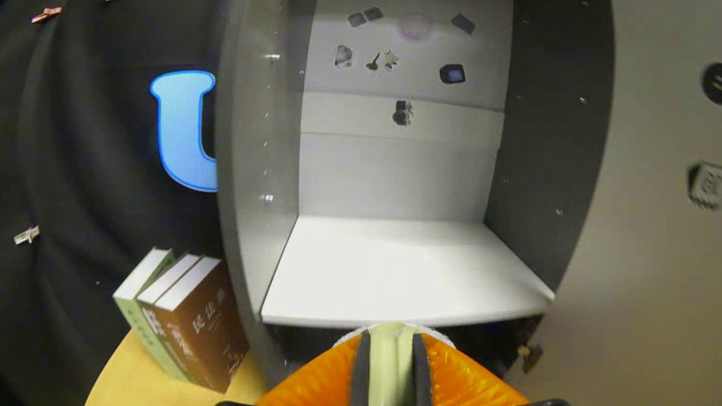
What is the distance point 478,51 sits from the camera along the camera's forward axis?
46.4 centimetres

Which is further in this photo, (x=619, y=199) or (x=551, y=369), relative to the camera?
(x=551, y=369)

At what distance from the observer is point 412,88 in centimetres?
49.0

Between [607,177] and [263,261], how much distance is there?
39.1cm

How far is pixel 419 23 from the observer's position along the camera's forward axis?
0.444m

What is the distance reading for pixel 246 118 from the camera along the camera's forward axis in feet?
0.810

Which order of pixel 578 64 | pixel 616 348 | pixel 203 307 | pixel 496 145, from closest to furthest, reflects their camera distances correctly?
pixel 616 348 < pixel 578 64 < pixel 203 307 < pixel 496 145

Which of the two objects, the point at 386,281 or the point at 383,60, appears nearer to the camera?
the point at 386,281

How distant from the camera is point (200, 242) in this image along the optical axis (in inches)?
27.98

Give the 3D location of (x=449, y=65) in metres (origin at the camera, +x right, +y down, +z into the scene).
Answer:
(0.153, -0.279, 0.475)

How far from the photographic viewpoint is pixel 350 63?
471mm

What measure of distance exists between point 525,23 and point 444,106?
0.240 meters

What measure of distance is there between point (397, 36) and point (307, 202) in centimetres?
37.7

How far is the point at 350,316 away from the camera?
0.981 feet

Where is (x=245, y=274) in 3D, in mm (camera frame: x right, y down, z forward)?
(-109, 75, 265)

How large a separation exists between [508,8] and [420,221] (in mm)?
521

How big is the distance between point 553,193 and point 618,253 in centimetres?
15.5

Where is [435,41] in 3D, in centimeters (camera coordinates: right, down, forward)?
(12.6, -32.4, 45.8)

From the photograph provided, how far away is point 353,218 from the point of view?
22.47 inches

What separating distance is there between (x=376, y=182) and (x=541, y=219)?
11.58 inches

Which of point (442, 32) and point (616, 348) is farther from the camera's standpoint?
point (442, 32)

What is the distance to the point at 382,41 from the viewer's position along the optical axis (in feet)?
1.499

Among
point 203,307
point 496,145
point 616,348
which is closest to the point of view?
point 616,348
